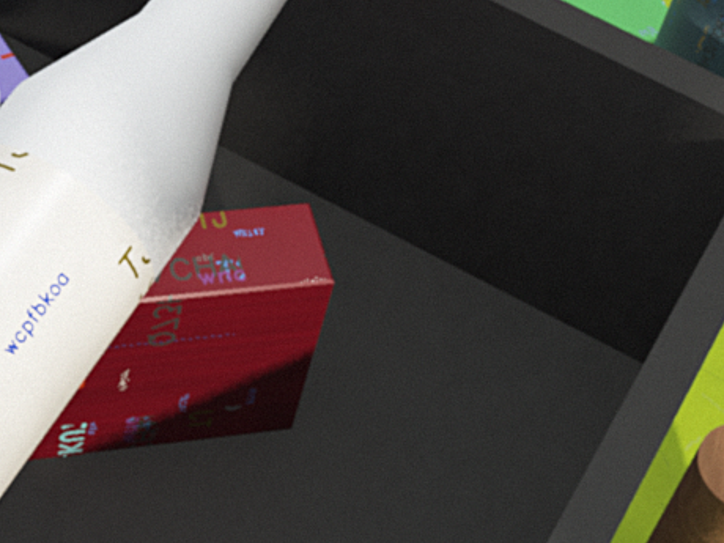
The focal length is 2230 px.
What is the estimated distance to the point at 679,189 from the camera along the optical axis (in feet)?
2.214

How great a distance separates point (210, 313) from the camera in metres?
0.631

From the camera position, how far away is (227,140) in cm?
75.6

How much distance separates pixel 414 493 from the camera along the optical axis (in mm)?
688

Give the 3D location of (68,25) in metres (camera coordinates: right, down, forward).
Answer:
(-0.100, -0.083, 0.754)

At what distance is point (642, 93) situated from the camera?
65.5 cm

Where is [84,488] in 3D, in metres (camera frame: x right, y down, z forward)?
(-0.083, 0.065, 0.666)

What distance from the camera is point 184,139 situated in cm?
58.0

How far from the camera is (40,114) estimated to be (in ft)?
1.870

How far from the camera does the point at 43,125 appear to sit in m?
0.567

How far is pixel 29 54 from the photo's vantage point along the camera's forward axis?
2.523 ft

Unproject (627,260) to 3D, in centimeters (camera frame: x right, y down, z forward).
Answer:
(8.4, -0.3, 70.6)
